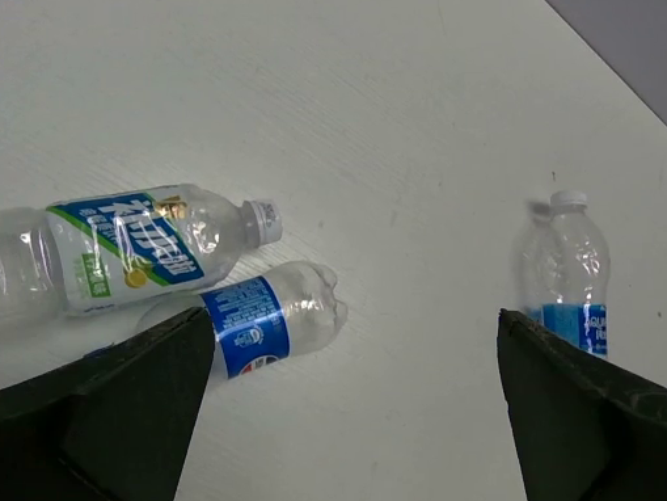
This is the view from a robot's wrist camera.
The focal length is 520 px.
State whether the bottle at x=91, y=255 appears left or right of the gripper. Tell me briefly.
The bottle at x=91, y=255 is positioned to the gripper's left.
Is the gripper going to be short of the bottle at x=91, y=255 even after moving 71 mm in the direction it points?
Yes.
